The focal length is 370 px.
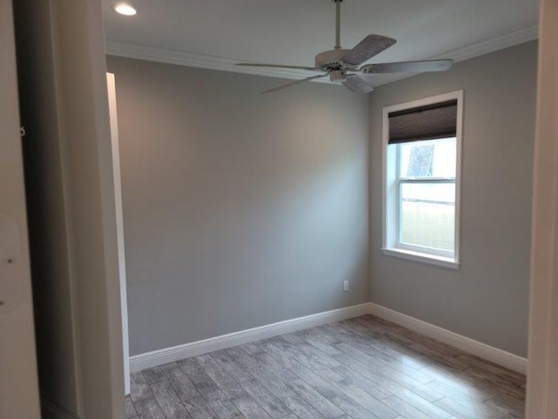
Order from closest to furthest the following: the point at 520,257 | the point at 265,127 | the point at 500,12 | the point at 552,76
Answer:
the point at 552,76
the point at 500,12
the point at 520,257
the point at 265,127

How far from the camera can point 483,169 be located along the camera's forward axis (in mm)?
3264

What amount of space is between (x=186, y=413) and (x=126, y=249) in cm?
136

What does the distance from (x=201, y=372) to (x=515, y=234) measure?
2.86 metres

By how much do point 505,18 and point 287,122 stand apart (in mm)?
1995

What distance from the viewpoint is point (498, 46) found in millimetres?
3078

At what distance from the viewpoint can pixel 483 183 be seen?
10.7ft

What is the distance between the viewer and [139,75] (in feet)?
10.2

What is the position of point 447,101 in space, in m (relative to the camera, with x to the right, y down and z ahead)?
(1.60, -1.02, 3.53)

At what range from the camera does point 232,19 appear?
102 inches

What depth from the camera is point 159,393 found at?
285cm

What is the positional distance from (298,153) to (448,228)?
169 cm

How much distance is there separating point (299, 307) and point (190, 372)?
53.5 inches

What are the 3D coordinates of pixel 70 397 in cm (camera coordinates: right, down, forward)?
(-28, 25, 50)

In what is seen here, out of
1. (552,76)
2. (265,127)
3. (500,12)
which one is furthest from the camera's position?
(265,127)

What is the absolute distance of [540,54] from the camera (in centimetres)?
66

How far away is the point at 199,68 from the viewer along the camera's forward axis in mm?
3361

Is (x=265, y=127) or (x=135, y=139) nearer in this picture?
(x=135, y=139)

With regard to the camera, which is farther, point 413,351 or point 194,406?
point 413,351

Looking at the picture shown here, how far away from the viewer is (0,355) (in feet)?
1.34

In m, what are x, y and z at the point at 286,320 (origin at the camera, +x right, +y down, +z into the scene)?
(0.08, 1.18, 4.00)

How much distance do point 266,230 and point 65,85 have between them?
3.38 m

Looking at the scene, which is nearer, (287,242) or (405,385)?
(405,385)
